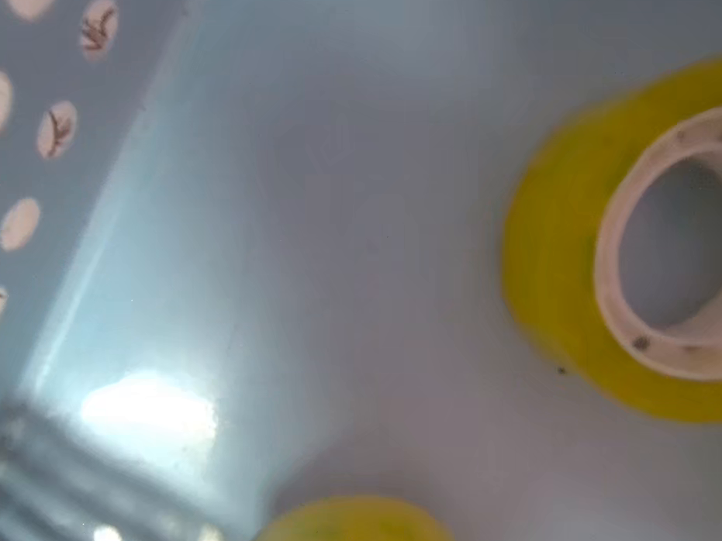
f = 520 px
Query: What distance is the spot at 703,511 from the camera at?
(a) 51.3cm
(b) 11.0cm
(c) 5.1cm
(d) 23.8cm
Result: b
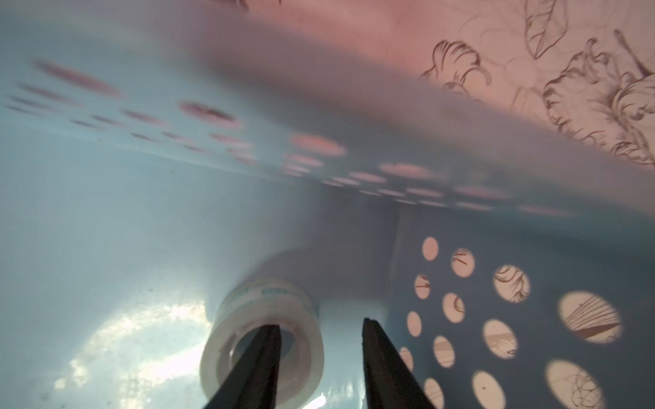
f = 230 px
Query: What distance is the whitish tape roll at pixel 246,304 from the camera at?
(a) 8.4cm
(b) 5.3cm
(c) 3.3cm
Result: a
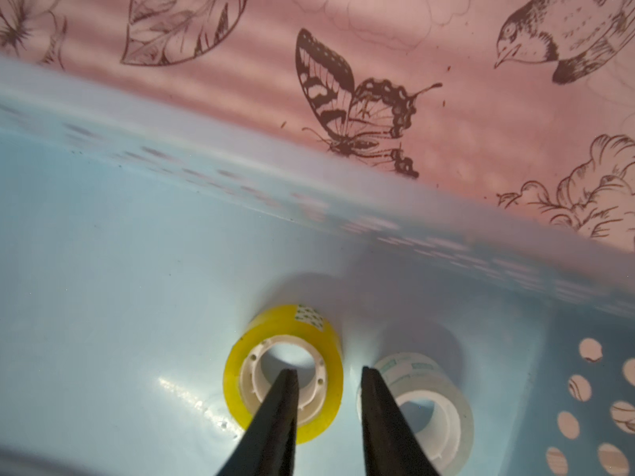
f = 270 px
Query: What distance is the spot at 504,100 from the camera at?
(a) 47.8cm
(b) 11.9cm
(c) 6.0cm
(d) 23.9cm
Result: b
